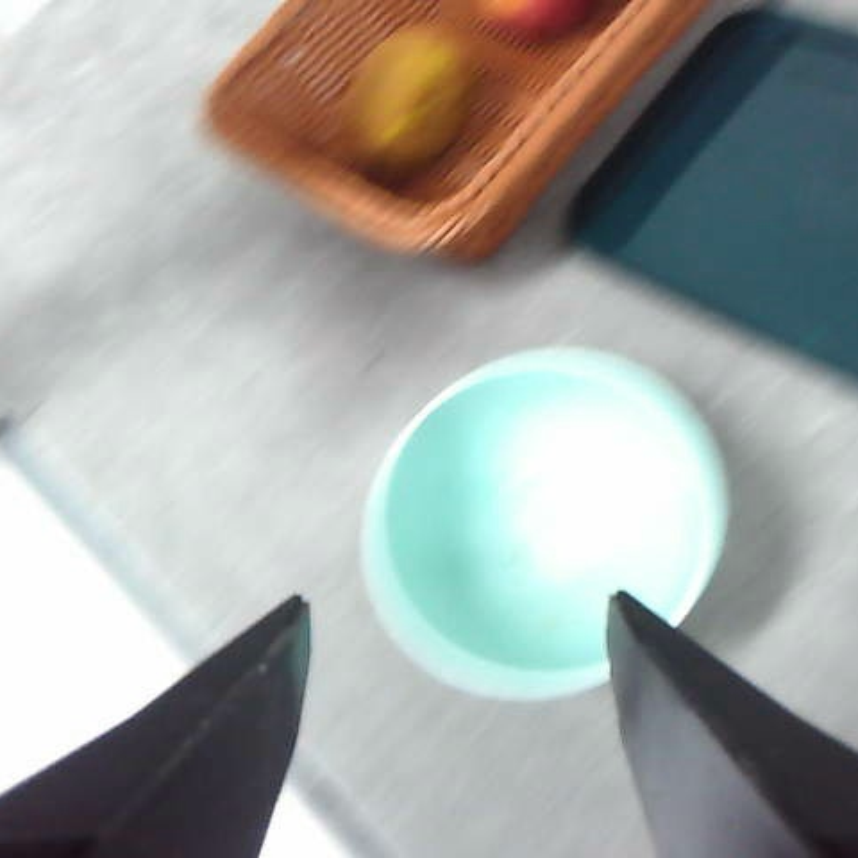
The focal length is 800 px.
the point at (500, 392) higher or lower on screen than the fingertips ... higher
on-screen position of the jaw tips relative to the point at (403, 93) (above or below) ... below
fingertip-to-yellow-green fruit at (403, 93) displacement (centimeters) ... left: 2.5 / up: 8.1 / forward: 30.6
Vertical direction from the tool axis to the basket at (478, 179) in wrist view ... up
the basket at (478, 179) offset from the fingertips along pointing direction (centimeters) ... 24.2
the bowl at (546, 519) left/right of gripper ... right
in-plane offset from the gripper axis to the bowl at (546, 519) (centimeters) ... right: 3.6 / down: 8.1
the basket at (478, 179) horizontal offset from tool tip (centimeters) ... right: 0.9
